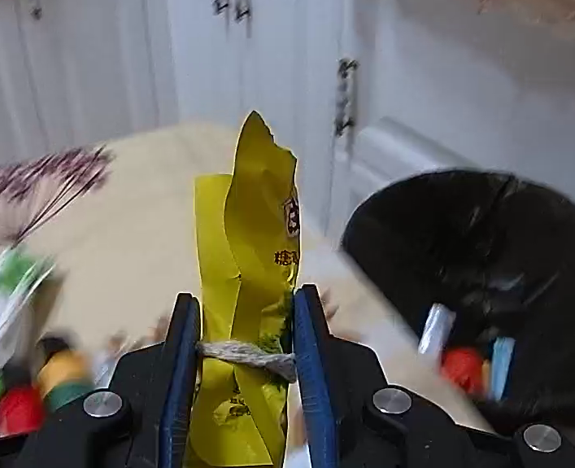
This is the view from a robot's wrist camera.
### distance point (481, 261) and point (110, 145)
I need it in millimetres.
395

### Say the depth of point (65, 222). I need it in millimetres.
300

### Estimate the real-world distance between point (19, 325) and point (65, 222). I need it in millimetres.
100

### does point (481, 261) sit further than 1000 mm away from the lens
Nope.

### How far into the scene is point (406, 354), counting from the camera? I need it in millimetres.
232

